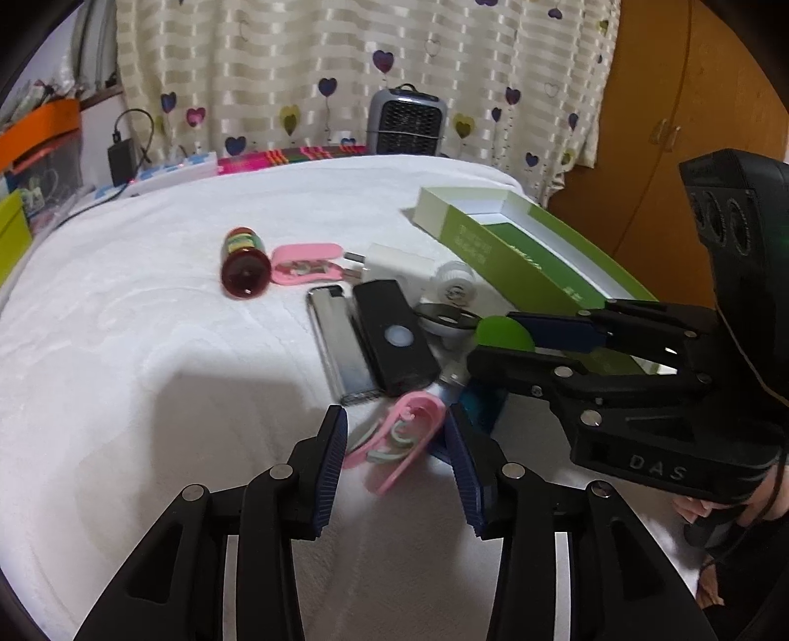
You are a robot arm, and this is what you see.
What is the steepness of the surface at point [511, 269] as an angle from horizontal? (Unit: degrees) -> 89
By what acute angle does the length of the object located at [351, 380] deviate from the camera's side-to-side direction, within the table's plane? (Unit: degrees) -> 69
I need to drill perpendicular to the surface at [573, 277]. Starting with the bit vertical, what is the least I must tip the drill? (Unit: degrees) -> 2
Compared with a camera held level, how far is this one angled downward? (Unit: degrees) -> 45
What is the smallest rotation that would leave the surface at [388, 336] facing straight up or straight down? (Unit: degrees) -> 5
